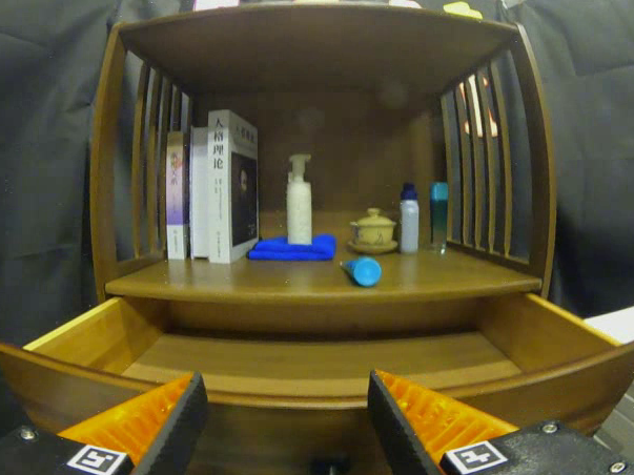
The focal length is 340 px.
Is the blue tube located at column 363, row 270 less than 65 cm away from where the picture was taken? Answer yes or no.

yes

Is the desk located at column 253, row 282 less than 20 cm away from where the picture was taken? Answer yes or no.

no

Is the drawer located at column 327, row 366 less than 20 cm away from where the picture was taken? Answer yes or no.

no

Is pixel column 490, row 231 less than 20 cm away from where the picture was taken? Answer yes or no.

no

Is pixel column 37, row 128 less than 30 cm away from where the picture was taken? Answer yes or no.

no

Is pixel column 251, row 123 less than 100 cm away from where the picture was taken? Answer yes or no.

yes

